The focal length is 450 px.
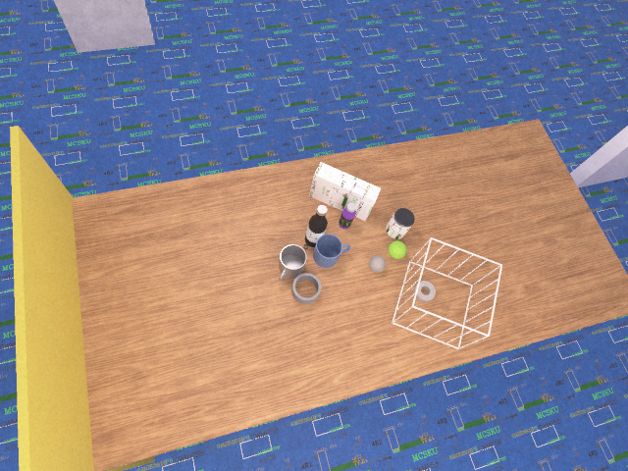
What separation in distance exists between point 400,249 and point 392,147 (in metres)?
0.47

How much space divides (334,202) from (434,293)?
472 millimetres

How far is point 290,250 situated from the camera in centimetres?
149.9

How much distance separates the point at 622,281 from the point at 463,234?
24.26 inches

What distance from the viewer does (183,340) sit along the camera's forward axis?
4.517 feet

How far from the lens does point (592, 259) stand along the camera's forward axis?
1.68 m

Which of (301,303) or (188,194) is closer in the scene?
(301,303)

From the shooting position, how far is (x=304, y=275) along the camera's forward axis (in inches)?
57.55

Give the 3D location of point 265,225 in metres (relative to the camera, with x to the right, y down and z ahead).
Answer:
(-0.171, -0.036, 1.571)

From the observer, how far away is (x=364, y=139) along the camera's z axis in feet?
9.12

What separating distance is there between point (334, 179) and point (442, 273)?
507 millimetres

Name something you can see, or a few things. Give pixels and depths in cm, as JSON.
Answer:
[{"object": "mug", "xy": [328, 249], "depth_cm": 155.8}, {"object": "bottle", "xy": [347, 216], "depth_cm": 151.8}, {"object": "can", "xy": [399, 223], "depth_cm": 151.4}]

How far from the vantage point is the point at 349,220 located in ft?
5.05

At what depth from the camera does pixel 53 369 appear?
3.557 ft

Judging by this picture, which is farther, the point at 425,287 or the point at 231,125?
the point at 231,125

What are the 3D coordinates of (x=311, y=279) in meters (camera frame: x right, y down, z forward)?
(-0.008, 0.145, 1.483)

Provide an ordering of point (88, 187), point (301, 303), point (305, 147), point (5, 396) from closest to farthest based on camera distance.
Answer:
point (301, 303)
point (5, 396)
point (88, 187)
point (305, 147)

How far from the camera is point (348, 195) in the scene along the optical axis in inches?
60.11
